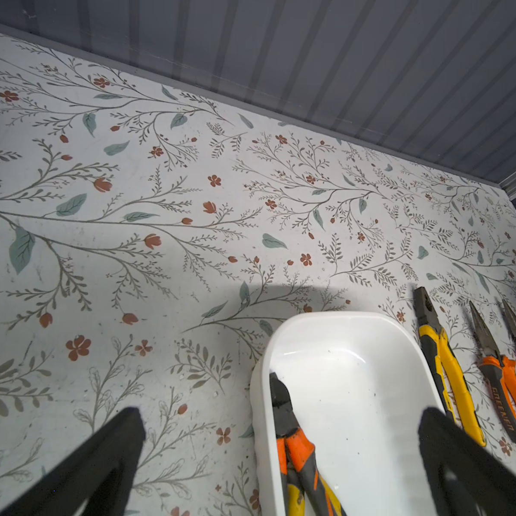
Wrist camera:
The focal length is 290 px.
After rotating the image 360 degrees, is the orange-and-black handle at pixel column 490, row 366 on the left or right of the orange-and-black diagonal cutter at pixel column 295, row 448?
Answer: right
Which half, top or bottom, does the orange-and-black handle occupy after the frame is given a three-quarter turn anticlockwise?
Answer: bottom
